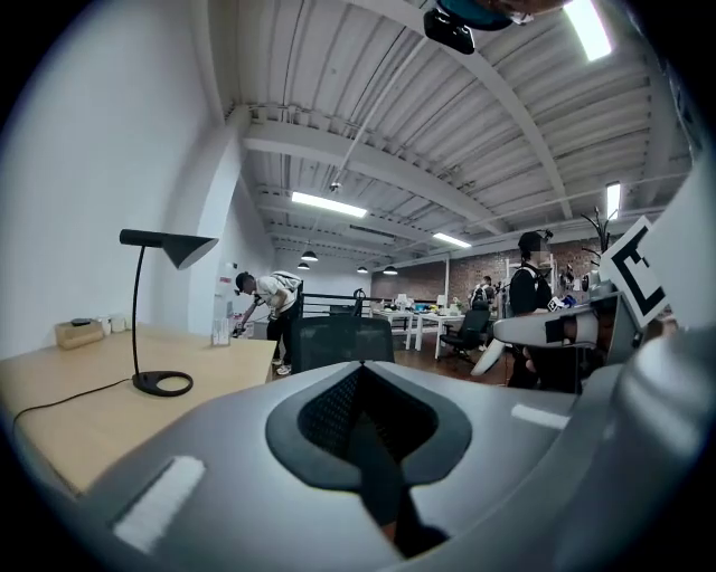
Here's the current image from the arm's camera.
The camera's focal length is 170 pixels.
**Is the spot at pixel (382,222) farther from the camera than the chair located at (341,337), or is it the other way around?**
the spot at pixel (382,222)

**In this picture, how far from the camera is the spot at pixel (282,159)?**
2.06 meters

**Estimate, in the real 3D scene, the distance from the chair located at (341,337) to the spot at pixel (282,159).**
2.69 meters

**From where the camera is, is the spot at pixel (369,178) the more distant one compared to the spot at pixel (408,187)? Return a boolean.**
true

**From the spot at pixel (492,242), how far is the spot at pixel (496,247)?**
0.17 meters

**Tell me the distance between the camera and the spot at pixel (496,247).**
3.81 meters

**Where along the depth axis is the spot at pixel (492,242), counting from the camera?**
3.90 meters

